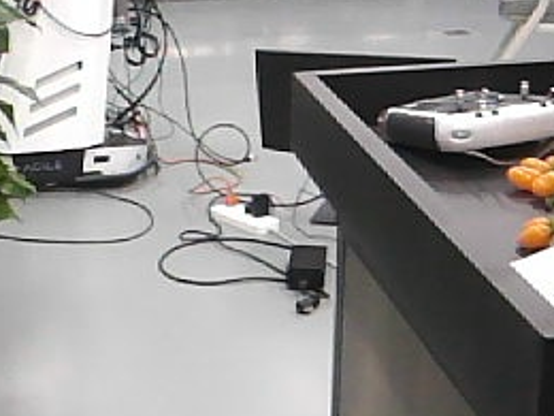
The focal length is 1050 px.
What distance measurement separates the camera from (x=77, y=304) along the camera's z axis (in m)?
2.45

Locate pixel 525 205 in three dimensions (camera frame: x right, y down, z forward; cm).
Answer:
(23.3, -0.1, 106.0)

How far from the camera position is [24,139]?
3164 millimetres

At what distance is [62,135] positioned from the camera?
10.453 feet

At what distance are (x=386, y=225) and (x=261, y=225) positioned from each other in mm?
1948

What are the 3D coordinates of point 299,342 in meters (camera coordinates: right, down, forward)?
(0.047, 0.289, 2.291)

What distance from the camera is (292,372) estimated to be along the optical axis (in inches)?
85.26

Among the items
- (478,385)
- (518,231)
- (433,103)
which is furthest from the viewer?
(433,103)

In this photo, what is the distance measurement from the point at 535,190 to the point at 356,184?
168 millimetres

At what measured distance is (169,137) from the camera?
382.3 cm

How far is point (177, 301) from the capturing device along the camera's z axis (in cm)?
248.0

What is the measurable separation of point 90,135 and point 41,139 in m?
0.15

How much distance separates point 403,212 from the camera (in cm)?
91.6

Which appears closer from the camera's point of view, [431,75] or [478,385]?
[478,385]

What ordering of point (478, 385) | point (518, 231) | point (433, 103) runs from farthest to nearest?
1. point (433, 103)
2. point (518, 231)
3. point (478, 385)

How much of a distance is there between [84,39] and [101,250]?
26.70 inches

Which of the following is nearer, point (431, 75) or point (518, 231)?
point (518, 231)

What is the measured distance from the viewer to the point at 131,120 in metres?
3.53

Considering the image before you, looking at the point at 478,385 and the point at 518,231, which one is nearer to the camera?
the point at 478,385

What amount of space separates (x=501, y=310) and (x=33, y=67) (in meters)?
2.55

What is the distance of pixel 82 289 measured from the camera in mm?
2535

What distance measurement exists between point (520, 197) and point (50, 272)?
5.762 feet

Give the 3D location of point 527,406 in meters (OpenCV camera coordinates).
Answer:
(0.152, 0.123, 0.680)
